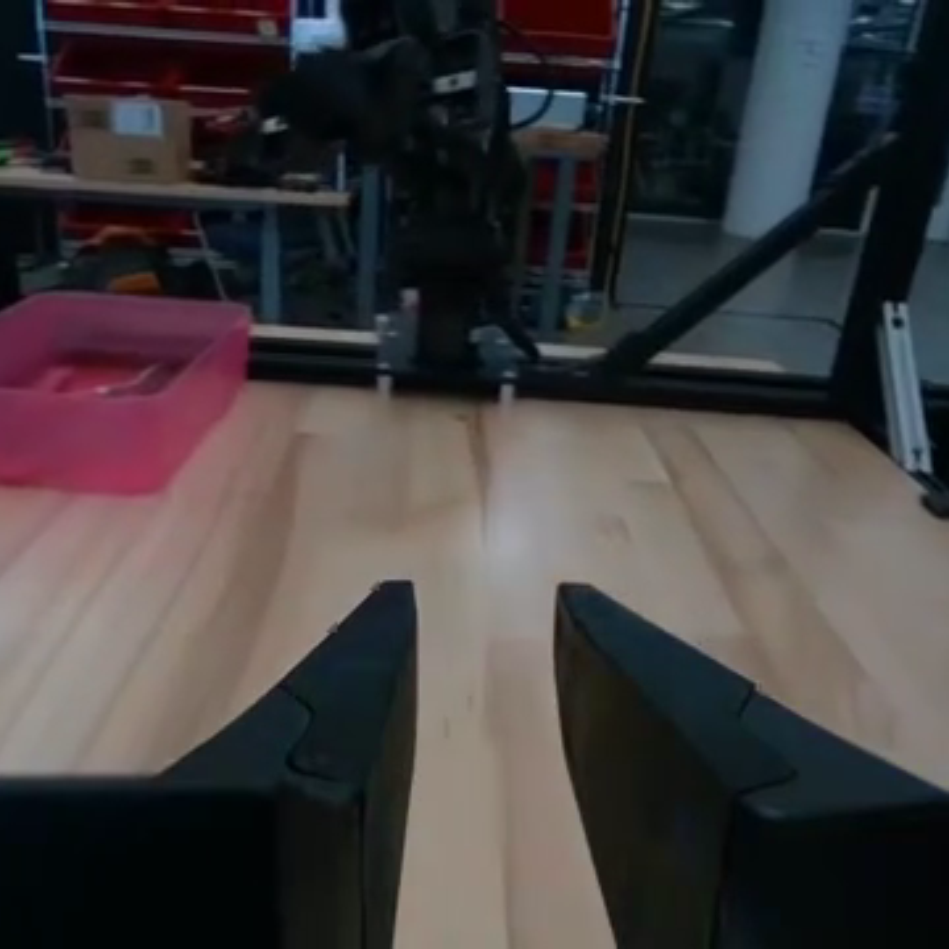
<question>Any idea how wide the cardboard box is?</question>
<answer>0.23 m</answer>
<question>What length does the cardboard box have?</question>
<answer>0.35 m</answer>
